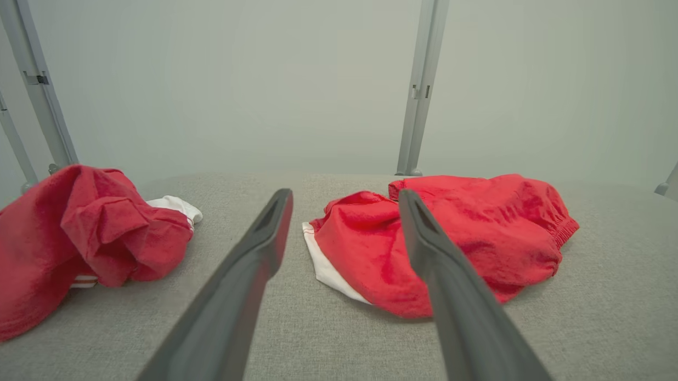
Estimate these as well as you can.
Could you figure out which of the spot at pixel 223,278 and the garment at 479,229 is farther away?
the garment at 479,229
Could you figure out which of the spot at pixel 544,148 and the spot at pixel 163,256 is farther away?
the spot at pixel 544,148
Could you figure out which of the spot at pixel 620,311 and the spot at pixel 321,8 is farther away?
the spot at pixel 321,8
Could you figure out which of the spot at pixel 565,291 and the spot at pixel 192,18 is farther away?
the spot at pixel 192,18
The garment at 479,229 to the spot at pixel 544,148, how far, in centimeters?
80.7 cm
